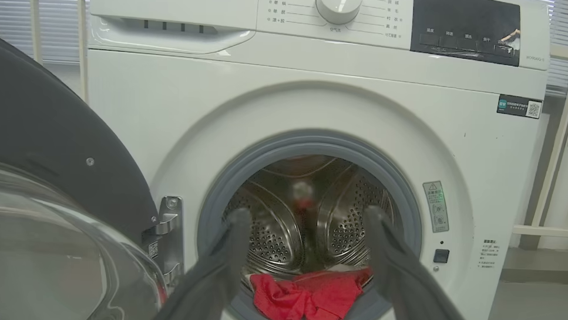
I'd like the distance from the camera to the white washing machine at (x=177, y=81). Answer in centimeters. 36.0 centimeters
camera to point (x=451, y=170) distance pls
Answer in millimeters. 375 millimeters
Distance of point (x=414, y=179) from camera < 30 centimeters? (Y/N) N
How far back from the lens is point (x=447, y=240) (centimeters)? 39.0 centimeters
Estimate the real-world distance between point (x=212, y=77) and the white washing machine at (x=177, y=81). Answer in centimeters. 4.1 centimeters
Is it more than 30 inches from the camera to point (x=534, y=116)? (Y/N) N
